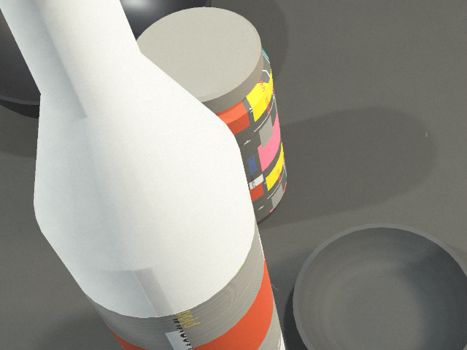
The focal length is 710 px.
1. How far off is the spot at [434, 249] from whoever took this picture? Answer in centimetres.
40.0 centimetres
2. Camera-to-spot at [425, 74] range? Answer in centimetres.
50.6 centimetres
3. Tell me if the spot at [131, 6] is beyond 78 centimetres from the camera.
Nope
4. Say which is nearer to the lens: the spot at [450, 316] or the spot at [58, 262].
The spot at [450, 316]
